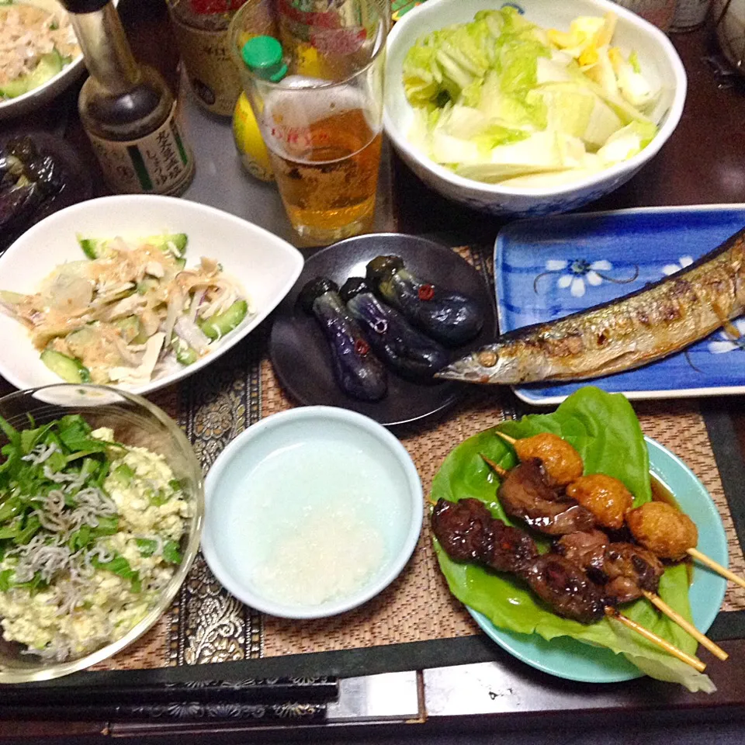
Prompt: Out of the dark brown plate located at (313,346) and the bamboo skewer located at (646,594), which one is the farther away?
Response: dark brown plate

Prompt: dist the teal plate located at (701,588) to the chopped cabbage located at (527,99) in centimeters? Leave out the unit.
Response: 30.1

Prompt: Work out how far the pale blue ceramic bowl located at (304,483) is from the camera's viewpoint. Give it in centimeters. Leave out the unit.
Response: 54.0

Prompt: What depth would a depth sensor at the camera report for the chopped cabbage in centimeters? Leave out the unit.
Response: 62.1

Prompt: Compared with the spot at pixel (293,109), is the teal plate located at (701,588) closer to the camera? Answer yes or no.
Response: yes

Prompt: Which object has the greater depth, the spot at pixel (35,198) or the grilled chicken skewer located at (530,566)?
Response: spot at pixel (35,198)

